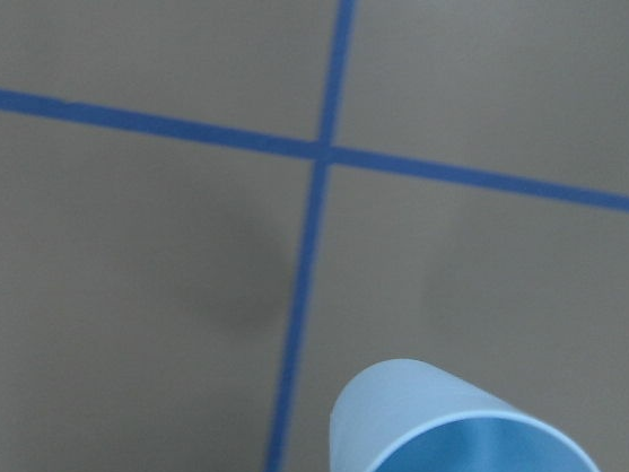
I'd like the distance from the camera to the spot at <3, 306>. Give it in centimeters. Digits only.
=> 25.6
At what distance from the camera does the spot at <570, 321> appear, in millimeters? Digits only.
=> 341
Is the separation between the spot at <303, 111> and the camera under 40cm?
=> Yep.
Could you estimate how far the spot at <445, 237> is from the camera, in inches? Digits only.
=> 12.4
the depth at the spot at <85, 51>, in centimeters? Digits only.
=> 25.9
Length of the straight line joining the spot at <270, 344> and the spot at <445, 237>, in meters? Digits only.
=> 0.121
